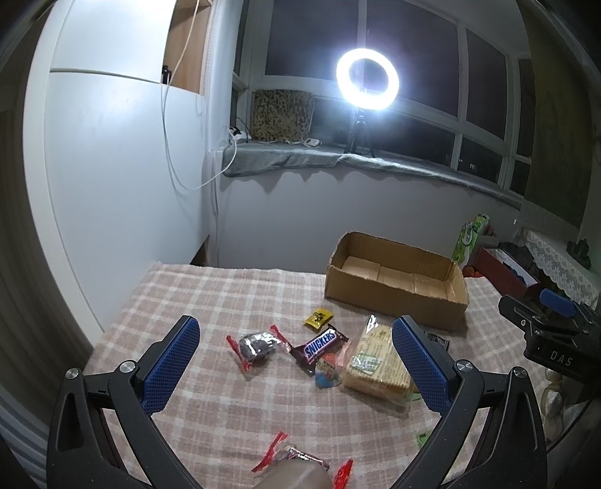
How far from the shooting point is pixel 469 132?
128.6cm

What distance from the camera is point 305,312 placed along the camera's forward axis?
0.36 meters

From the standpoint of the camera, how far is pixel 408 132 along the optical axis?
1352 millimetres

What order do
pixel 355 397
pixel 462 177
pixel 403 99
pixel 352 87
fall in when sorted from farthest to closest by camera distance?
pixel 403 99
pixel 462 177
pixel 352 87
pixel 355 397

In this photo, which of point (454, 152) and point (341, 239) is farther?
point (454, 152)

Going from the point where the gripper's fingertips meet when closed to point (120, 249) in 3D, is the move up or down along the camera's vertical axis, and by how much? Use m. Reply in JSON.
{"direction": "up", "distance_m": 0.036}

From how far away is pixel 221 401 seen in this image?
0.699ft

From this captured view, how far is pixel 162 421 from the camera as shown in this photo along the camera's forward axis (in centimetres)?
17.1

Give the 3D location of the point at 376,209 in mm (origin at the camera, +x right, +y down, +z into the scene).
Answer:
(301, -152, 827)

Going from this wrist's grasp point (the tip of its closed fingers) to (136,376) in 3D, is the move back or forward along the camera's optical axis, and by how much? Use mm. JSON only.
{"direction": "back", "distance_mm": 74}

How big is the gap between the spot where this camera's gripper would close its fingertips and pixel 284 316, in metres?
0.23

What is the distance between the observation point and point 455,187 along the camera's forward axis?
0.78 meters

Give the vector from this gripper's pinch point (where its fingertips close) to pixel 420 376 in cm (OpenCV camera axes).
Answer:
(5.0, 1.5, -5.8)

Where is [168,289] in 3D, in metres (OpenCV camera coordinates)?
(-0.232, 0.072, 0.371)

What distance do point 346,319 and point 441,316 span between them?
164 millimetres

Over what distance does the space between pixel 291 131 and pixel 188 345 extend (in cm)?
141.7

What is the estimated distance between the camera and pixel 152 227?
43.8 cm

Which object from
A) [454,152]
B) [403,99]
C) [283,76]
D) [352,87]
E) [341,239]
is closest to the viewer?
[341,239]

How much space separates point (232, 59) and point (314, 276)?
38.82 inches

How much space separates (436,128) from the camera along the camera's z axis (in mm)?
1321

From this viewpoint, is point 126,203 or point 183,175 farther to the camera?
point 183,175

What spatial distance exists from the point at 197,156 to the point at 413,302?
0.70m

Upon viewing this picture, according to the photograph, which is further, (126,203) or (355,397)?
(126,203)

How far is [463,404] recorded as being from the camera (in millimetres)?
43

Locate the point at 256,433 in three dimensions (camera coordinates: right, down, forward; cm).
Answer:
(-4.2, 19.1, 18.3)

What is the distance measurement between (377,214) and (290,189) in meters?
0.34

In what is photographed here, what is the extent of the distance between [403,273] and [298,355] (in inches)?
12.46
